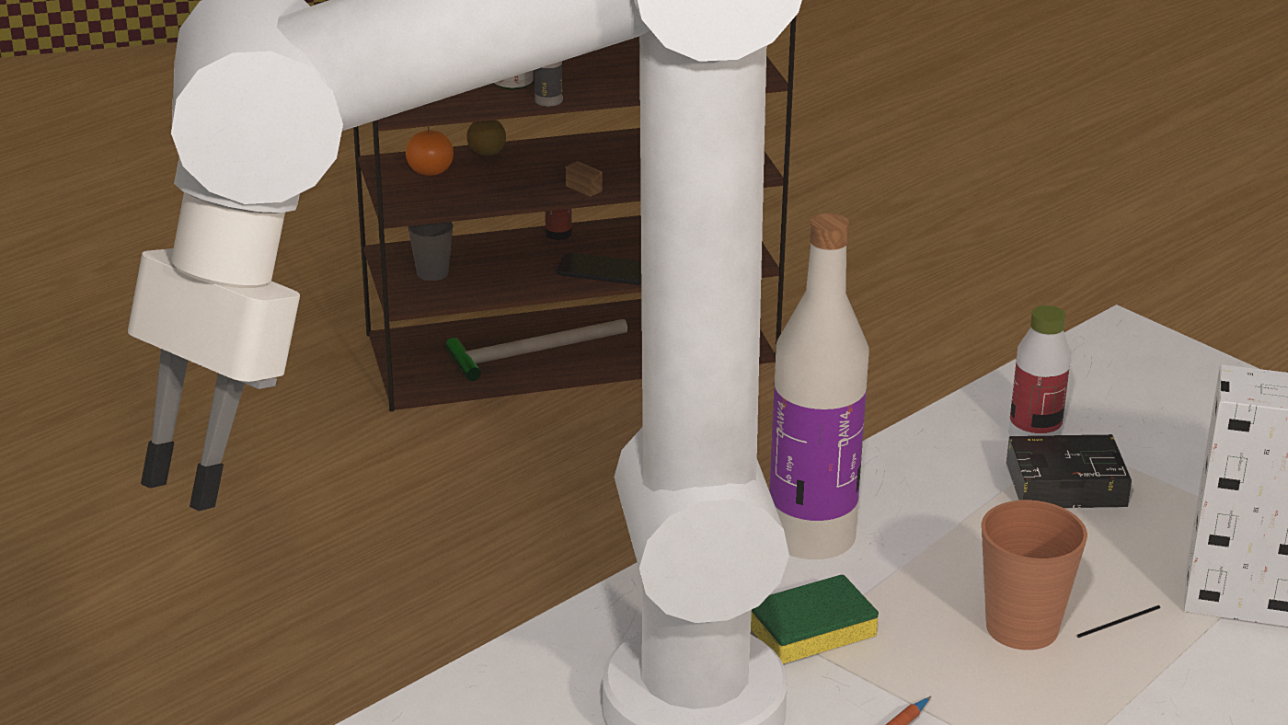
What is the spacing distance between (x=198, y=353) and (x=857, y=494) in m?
0.632

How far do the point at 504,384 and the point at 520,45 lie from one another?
2409 millimetres

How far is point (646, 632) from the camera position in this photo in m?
1.640

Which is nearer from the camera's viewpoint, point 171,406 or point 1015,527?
point 171,406

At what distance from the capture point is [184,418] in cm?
368.5

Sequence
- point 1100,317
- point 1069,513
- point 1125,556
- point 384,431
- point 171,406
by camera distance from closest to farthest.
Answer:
point 171,406 < point 1069,513 < point 1125,556 < point 1100,317 < point 384,431

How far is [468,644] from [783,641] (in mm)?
1499

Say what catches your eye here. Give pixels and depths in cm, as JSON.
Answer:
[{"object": "sponge", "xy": [814, 618], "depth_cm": 175.2}]

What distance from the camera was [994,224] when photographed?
432.4cm

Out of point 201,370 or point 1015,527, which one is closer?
point 1015,527

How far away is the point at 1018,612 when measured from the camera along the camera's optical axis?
5.701ft

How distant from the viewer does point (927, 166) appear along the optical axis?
454.2cm

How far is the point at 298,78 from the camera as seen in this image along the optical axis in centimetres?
138.9

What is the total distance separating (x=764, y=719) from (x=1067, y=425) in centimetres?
55.4

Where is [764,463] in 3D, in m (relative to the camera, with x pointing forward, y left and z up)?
(3.585, -0.195, -0.164)

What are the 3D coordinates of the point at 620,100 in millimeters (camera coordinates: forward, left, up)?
(3538, 38, 420)

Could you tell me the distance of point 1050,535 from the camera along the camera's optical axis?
1.774 m

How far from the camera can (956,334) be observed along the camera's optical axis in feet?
12.962
